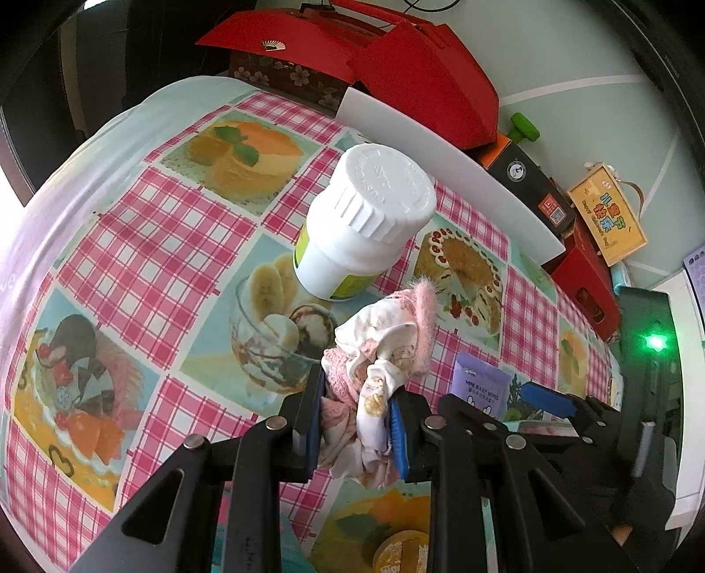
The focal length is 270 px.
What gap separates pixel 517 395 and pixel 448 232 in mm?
180

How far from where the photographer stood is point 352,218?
108 mm

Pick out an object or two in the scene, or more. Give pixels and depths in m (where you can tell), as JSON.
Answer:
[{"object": "scrunchie", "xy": [375, 374], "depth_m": 0.095}, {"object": "white bottle", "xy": [360, 225], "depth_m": 0.109}, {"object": "yellow gift bag", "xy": [608, 220]}]

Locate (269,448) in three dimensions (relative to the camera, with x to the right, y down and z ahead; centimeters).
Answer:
(-2.3, 4.0, 6.6)

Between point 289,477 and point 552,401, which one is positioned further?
point 552,401

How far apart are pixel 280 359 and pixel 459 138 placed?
324 millimetres

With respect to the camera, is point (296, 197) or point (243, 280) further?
point (296, 197)

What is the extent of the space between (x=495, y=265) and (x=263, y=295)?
24.2 cm

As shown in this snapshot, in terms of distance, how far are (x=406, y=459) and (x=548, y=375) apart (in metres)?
0.288

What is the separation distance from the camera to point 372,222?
0.106 m

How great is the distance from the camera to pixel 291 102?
250 mm

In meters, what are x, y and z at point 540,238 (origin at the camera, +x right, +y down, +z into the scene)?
(0.286, -0.098, 0.327)

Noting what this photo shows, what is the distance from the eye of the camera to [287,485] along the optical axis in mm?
134

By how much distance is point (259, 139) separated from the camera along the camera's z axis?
0.697 ft

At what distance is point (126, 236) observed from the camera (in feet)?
0.458

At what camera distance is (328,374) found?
0.340 feet

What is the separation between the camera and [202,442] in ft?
0.211

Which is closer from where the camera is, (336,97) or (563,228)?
(563,228)
